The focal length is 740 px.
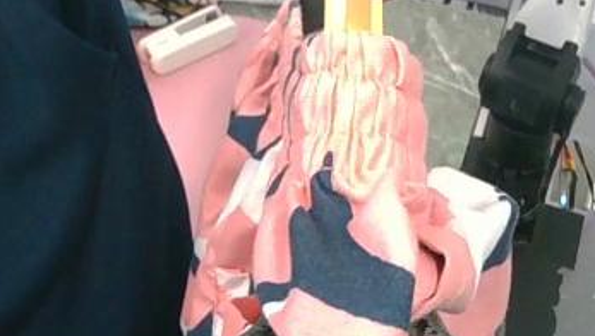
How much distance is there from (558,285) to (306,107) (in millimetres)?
560

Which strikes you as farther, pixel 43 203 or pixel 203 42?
pixel 203 42

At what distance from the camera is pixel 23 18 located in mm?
337

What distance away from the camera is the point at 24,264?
1.444 ft

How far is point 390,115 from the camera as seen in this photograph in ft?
0.388

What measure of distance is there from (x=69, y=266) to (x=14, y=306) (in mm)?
38

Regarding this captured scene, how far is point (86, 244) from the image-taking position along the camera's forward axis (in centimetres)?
45.3

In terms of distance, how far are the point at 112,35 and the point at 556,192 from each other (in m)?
0.461

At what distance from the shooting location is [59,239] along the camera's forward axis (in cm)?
43.6

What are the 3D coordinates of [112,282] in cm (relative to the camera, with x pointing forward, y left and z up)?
(48.2, 11.5, -7.2)

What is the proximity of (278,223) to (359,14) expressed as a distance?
1.47 inches

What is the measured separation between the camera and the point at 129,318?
508mm

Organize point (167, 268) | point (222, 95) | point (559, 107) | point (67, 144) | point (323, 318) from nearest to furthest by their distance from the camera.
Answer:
point (323, 318), point (67, 144), point (167, 268), point (559, 107), point (222, 95)

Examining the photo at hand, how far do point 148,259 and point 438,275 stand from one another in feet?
1.311

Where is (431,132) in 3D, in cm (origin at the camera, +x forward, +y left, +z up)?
(75.0, -13.8, 3.6)

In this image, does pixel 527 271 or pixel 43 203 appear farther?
pixel 527 271

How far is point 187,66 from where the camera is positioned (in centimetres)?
82.2

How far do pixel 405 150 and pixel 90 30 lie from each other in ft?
0.955

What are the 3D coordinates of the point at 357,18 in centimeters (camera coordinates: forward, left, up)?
(12.3, -1.0, 2.5)

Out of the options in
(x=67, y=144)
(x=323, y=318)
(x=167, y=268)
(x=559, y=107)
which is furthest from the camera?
(x=559, y=107)

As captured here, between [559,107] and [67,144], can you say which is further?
[559,107]

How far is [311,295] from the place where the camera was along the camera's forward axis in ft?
0.341

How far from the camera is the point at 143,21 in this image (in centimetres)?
84.2
